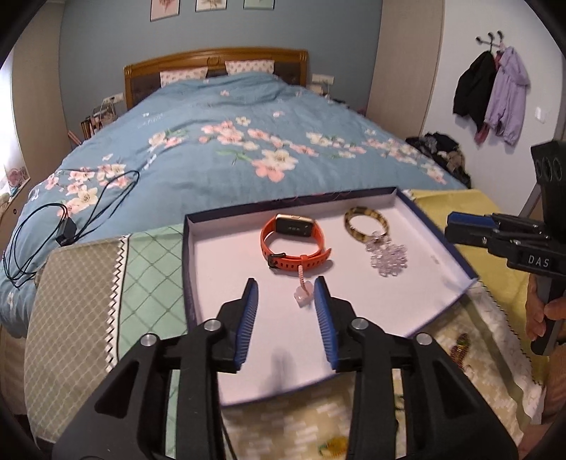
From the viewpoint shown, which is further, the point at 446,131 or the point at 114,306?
the point at 446,131

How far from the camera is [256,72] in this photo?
1492 millimetres

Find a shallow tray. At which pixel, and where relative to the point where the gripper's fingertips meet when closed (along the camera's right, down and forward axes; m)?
(189, 268), offset (-0.087, 0.002, 0.052)

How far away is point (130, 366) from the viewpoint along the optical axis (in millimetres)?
48

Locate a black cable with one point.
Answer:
(61,217)

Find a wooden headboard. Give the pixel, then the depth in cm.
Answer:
(215,65), 150.0 cm

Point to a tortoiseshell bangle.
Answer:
[366,226]

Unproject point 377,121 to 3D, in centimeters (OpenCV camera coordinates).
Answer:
(107.2, -124.3, 215.7)

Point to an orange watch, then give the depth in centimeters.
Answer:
[293, 243], 23.7 centimeters

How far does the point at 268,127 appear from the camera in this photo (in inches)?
30.51

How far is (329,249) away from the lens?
21.3 centimetres

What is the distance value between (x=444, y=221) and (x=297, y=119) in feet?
2.76

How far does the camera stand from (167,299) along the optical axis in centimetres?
17.3

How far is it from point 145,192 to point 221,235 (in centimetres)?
27.2

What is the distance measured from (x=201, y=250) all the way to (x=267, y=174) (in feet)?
0.90

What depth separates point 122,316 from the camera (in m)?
0.15

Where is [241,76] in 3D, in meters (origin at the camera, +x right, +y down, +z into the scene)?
(-0.358, -1.241, 1.454)

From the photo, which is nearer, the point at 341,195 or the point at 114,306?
the point at 114,306

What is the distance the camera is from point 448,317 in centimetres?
17.5

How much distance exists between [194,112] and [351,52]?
6.769 feet

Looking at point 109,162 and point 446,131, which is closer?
point 109,162

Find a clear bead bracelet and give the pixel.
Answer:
[387,258]

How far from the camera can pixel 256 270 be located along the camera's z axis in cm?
20.9
